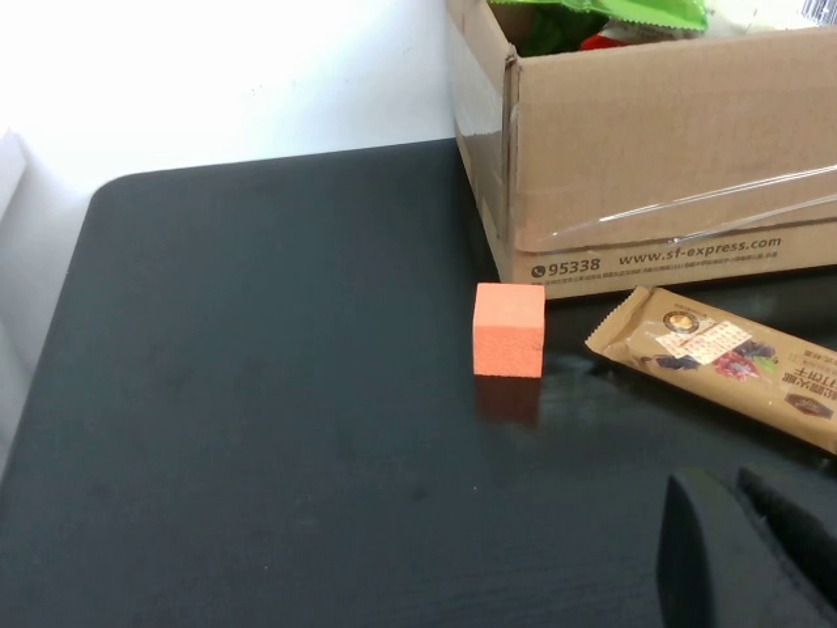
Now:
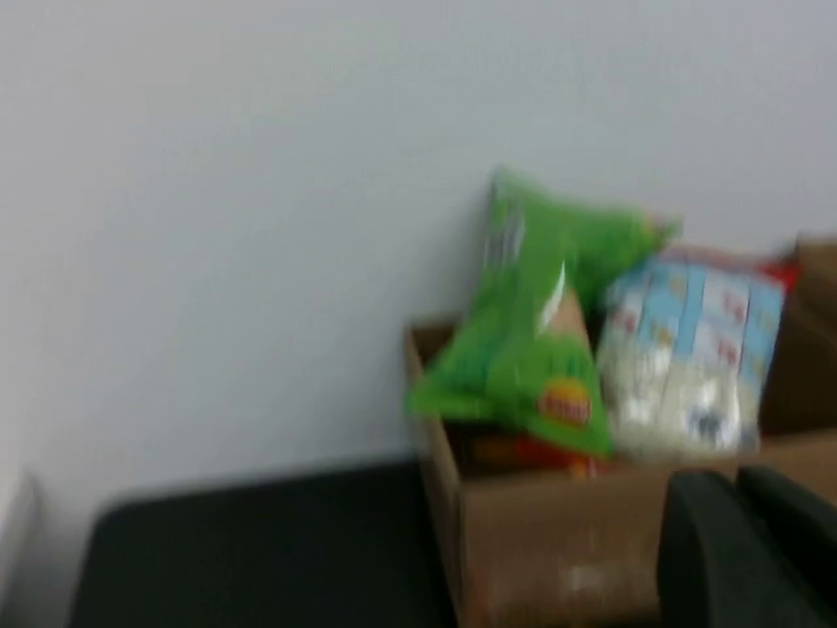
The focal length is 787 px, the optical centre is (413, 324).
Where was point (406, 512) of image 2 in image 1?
[442, 185]
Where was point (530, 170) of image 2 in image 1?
out of view
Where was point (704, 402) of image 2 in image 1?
out of view
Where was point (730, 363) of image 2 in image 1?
out of view
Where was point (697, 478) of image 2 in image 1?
on the gripper
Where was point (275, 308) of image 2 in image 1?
out of view
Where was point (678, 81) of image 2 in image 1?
out of view
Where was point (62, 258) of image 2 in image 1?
out of view
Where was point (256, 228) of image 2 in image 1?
out of view
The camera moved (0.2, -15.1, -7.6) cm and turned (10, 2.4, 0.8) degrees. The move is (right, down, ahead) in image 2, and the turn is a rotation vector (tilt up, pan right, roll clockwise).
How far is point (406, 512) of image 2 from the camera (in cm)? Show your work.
Match in image 1: (442, 185)
Lens distortion: small
With the camera's turn undone = (442, 185) rotated by (-10, -2.4, -0.8) degrees = (408, 324)
Parallax in y = 324 - 512 = -188 px
Pixels from centre = 324 - 324 = 0 px
Depth = (focal length × move down - pixels from centre × move ahead) / parallax = (787 × (-15.1) - 0 × (-7.6)) / (-188) = (-11883.7 - 0) / (-188) = -11883.7 / (-188) = 63.2 cm
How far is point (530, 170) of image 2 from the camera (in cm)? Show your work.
Match in image 1: out of view, so can't triangulate
Depth ≈ 57.9 cm
